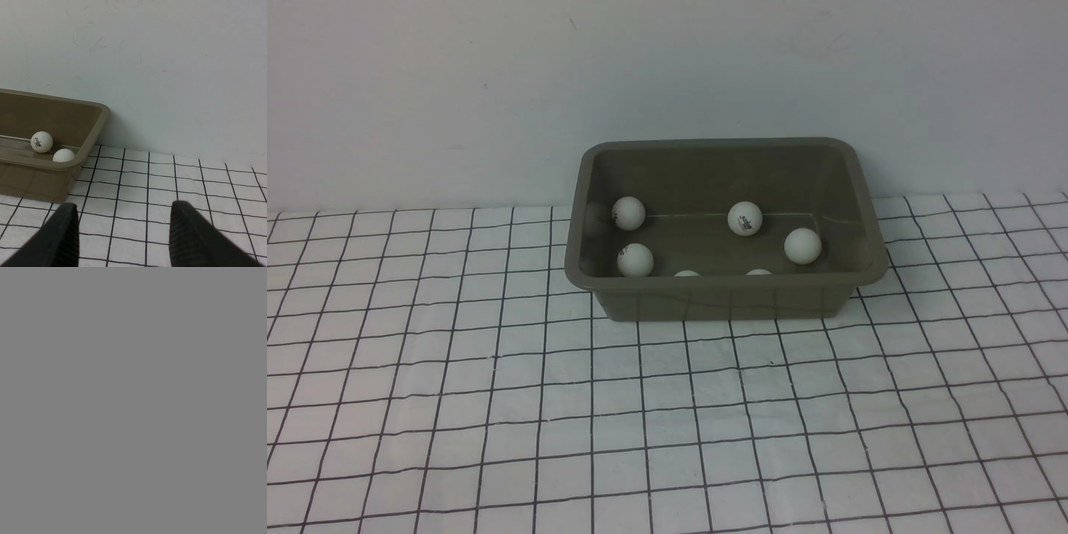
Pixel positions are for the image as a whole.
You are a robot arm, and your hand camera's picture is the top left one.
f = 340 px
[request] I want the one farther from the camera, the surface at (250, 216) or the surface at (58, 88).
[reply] As for the surface at (250, 216) and the surface at (58, 88), the farther away is the surface at (58, 88).
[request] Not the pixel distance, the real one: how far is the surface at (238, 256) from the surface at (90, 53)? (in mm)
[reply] The distance from the surface at (238, 256) to the surface at (90, 53) is 557 millimetres.
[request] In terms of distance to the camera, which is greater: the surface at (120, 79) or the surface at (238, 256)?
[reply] Seen from the camera, of the surface at (120, 79) and the surface at (238, 256) the further one is the surface at (120, 79).
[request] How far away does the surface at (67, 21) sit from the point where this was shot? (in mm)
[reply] From where the picture was taken, the surface at (67, 21) is about 579 millimetres away.
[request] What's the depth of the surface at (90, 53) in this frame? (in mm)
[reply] The z-distance from the camera to the surface at (90, 53) is 601 millimetres.
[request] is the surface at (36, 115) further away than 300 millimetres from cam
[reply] yes
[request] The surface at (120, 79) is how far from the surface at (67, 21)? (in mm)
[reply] The segment joining the surface at (67, 21) and the surface at (120, 79) has a length of 135 millimetres.
